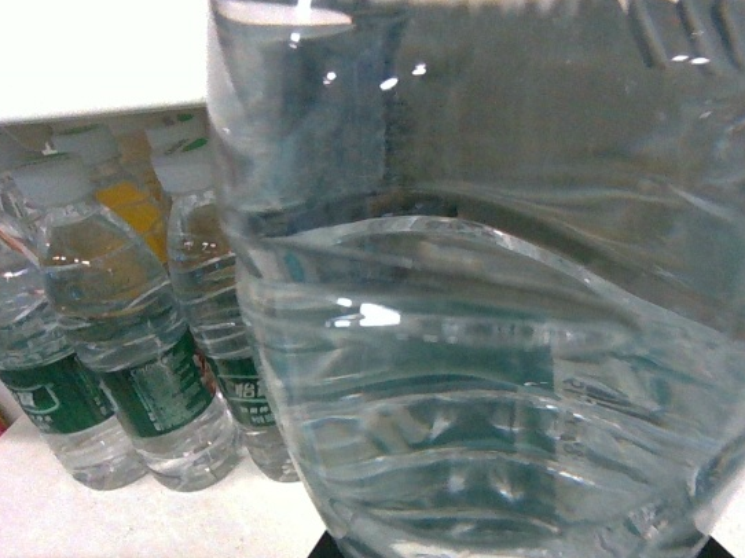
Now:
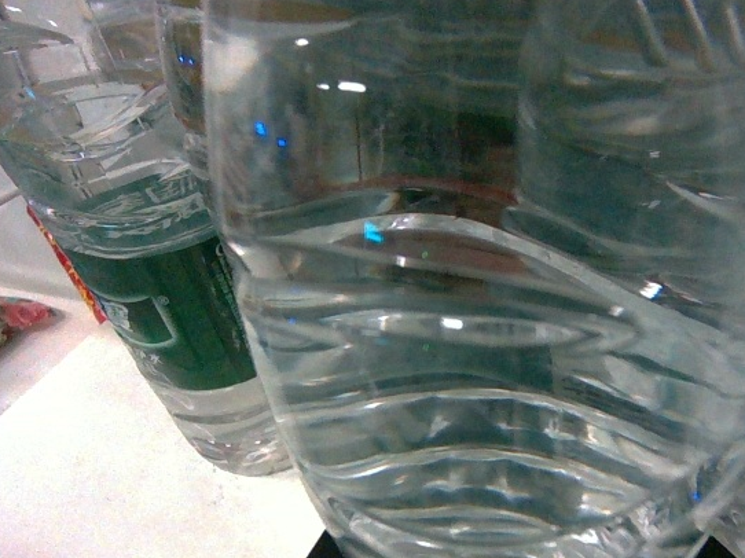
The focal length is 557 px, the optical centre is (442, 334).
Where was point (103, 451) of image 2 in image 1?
[14, 501]
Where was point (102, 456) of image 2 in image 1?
[14, 504]
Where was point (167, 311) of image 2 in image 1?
[53, 391]
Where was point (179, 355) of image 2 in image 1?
[61, 413]
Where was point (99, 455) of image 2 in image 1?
[12, 504]
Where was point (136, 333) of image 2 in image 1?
[37, 406]
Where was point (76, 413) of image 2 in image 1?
out of view
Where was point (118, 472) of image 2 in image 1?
[27, 509]
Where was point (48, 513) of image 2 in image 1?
out of view
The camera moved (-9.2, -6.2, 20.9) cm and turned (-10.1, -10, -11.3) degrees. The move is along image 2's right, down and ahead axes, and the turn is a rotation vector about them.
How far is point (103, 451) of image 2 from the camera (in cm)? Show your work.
Match in image 1: (14, 501)
Lens distortion: small
With the camera's turn undone = (14, 501) rotated by (10.1, 10, 11.3) degrees = (147, 321)
Disparity in y = 321 - 451 = -130 px
Pixels from centre = 321 - 334 = -13 px
Depth = (focal length * move down - pixels from centre * move ahead) / disparity = (557 * (-6.2) - (-13) * 20.9) / (-130) = (-3453.4 - (-271.7)) / (-130) = -3181.7 / (-130) = 24.5 cm
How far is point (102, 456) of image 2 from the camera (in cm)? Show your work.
Match in image 1: (14, 504)
Lens distortion: small
With the camera's turn undone = (14, 504) rotated by (10.1, 10, 11.3) degrees = (147, 323)
Disparity in y = 323 - 456 = -133 px
Pixels from centre = 323 - 334 = -11 px
Depth = (focal length * move down - pixels from centre * move ahead) / disparity = (557 * (-6.2) - (-11) * 20.9) / (-133) = (-3453.4 - (-229.9)) / (-133) = -3223.5 / (-133) = 24.2 cm
